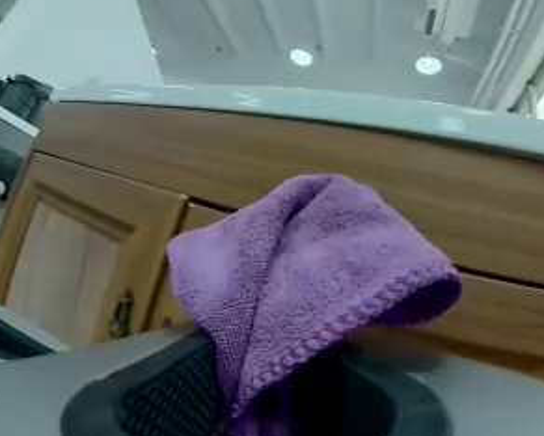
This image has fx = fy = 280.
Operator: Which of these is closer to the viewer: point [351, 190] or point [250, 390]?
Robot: point [250, 390]
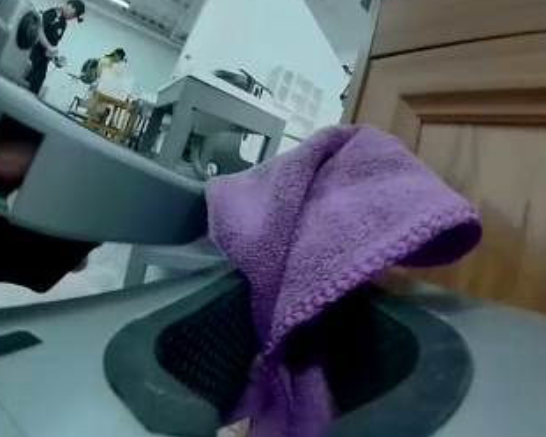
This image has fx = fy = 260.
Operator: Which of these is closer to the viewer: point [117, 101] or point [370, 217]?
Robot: point [370, 217]
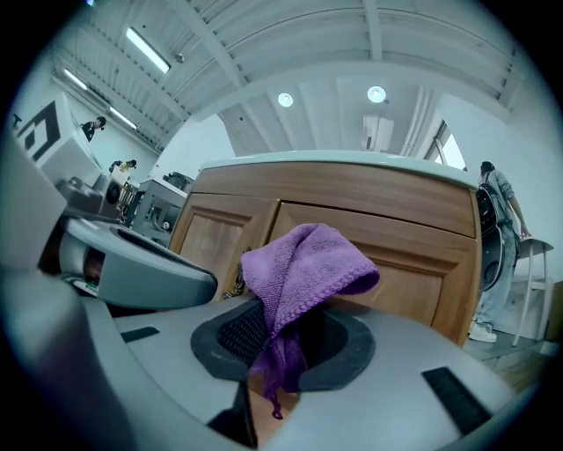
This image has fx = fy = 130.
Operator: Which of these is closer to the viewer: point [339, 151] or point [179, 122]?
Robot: point [339, 151]
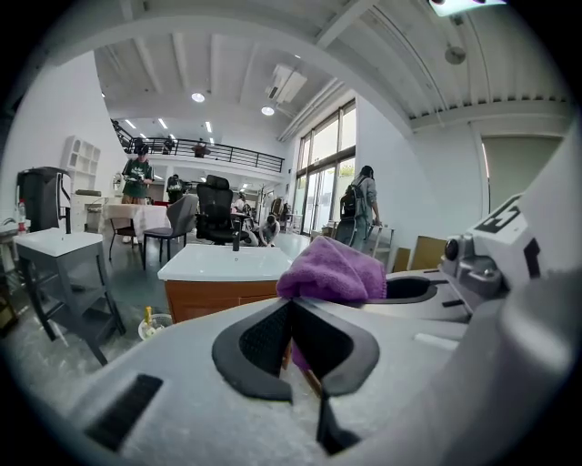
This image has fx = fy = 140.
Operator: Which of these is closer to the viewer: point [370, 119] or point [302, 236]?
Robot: point [370, 119]
